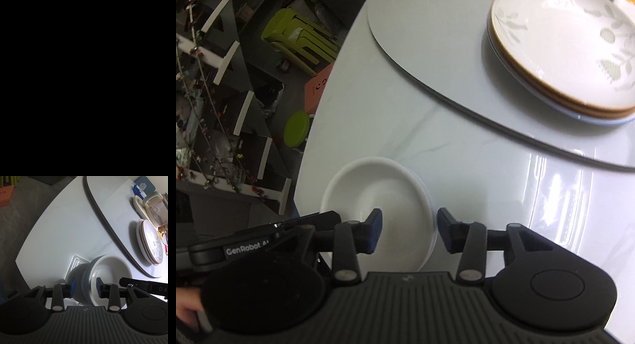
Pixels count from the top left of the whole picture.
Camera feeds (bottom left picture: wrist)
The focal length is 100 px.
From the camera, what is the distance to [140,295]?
7.6 cm

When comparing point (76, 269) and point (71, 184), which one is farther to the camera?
point (71, 184)

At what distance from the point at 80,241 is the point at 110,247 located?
3.84 inches

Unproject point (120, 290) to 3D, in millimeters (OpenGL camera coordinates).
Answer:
(41, -34, -100)

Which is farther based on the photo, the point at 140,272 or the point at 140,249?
the point at 140,272

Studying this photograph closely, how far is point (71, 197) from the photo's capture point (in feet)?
0.86

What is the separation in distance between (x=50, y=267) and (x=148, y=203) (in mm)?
534

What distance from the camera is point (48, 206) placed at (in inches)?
8.74

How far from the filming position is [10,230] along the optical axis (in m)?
0.81

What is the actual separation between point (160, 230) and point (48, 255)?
0.74 meters

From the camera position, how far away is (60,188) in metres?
1.20

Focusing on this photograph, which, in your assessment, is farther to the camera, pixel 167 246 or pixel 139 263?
pixel 167 246

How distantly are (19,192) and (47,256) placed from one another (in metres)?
1.45

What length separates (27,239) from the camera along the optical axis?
0.18m

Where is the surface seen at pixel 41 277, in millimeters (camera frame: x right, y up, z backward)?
(-88, -35, -183)

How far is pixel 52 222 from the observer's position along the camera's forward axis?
0.719ft

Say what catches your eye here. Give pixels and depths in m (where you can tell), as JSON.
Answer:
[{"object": "glass kettle", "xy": [162, 209]}, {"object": "orange box", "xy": [1, 195]}, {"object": "blue packet", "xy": [137, 190], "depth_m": 0.480}, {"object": "raised round turntable", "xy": [112, 204], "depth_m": 0.315}]

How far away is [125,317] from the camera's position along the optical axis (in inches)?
1.93
